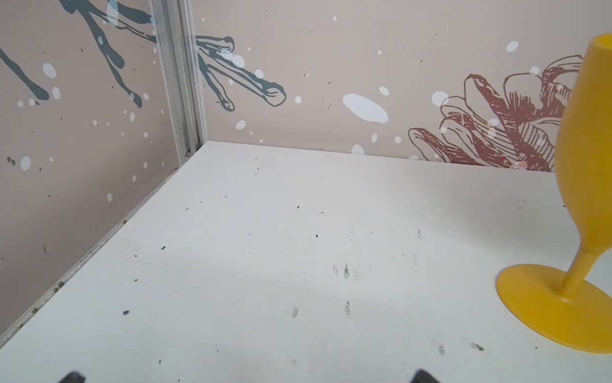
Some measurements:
Input: For my depth test, please say which of point x=177, y=261 and point x=274, y=77 is the farther object.
Output: Point x=274, y=77.
Input: Give me the depth of point x=44, y=249. Spell it out.
Output: Two hundred ninety-seven millimetres.
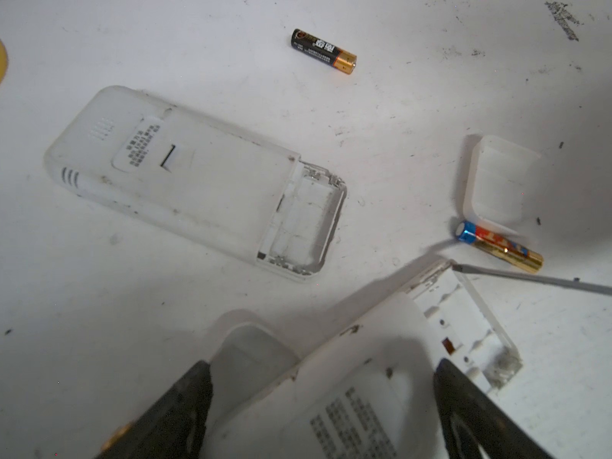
Input: For my depth test, please say which of point x=549, y=404 and point x=546, y=93 is the farther object.
Output: Point x=546, y=93.
Input: Give me the depth of point x=516, y=119. Spell it out.
Output: One hundred sixty-three millimetres.
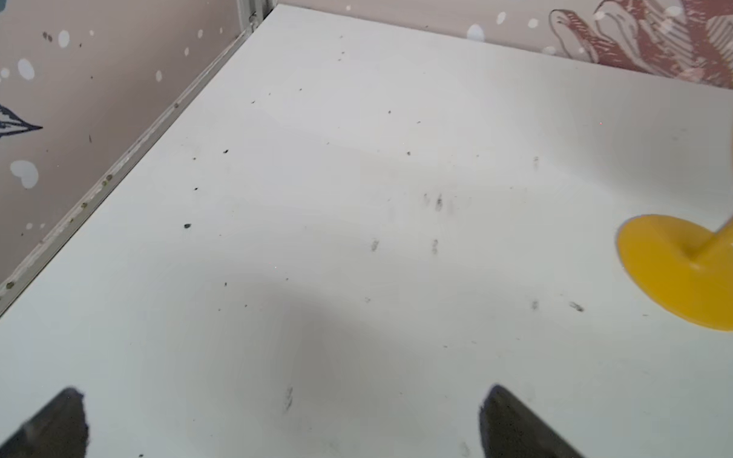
Input: For my depth test, please say which of point x=515, y=71 and point x=499, y=234 is the farther object.
Output: Point x=515, y=71.
Input: Give me the depth of point x=25, y=202. Spell it out.
Output: Two hundred seventy-nine millimetres.
